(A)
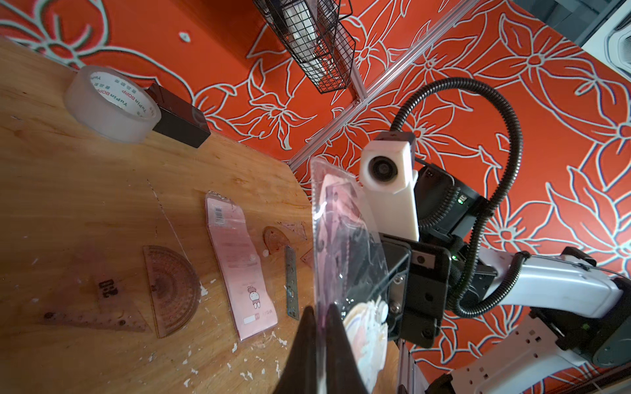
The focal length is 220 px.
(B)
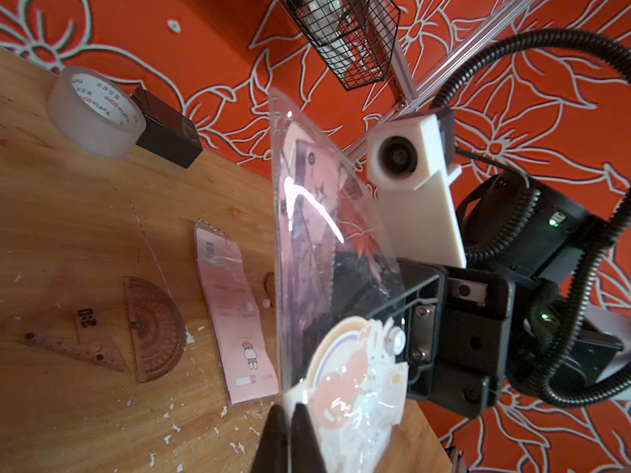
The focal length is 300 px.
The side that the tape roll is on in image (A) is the left.
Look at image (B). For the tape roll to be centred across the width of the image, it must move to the right.
